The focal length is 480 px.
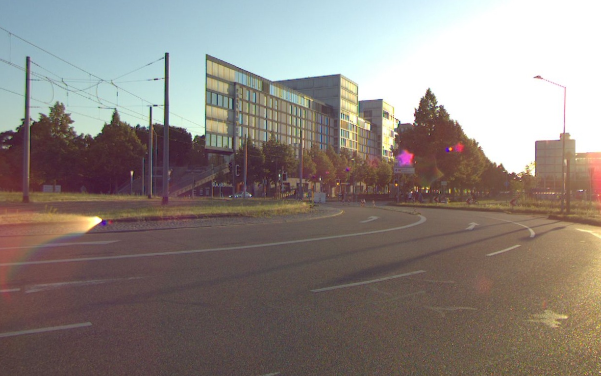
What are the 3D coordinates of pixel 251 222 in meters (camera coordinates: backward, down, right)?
(-16.10, 1.10, -1.66)

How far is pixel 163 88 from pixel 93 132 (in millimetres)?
48035

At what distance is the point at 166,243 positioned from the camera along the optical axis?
34.5 feet

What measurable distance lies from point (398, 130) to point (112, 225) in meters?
59.5

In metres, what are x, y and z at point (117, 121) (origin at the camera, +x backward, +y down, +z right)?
(-70.48, -9.54, -27.36)

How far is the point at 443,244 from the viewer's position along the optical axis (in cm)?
1191

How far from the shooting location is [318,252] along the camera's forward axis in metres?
10.0

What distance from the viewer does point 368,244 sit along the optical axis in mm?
11512

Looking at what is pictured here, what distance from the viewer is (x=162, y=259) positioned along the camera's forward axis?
852cm

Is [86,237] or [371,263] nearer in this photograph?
[371,263]

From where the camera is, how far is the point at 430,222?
18837 mm

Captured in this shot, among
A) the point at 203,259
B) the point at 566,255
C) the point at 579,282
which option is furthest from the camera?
the point at 566,255

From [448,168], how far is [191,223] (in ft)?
179

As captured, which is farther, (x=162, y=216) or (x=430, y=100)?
(x=430, y=100)

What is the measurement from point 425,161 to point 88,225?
56213 mm

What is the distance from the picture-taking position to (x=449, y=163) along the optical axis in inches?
2514

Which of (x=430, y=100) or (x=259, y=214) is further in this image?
(x=430, y=100)

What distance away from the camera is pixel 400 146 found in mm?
64883

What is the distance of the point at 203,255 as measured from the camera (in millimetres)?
9099

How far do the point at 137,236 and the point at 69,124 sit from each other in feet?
222

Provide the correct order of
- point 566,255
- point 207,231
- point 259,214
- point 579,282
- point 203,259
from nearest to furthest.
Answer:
point 579,282
point 203,259
point 566,255
point 207,231
point 259,214

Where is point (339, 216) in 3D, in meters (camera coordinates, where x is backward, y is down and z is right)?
(-20.35, 1.14, 1.60)

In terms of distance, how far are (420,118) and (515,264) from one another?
206 ft
